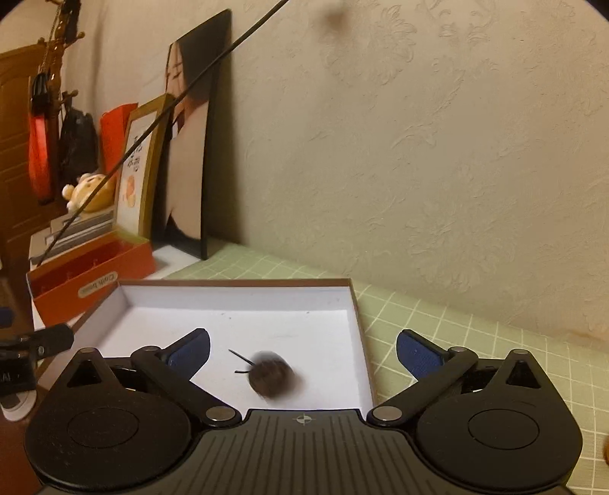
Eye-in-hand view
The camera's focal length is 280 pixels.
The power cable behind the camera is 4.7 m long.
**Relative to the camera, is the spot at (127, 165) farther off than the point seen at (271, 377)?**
yep

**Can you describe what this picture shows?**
A black two-fingered gripper is in front of a white tray holding a small dark round object, with a green checked tabletop, a pale textured wall, picture frames and an orange box around it.

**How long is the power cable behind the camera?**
The power cable is 4.7 m long.

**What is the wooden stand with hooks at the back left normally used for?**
Hanging coats and bags

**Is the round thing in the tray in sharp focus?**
No, it's blurry

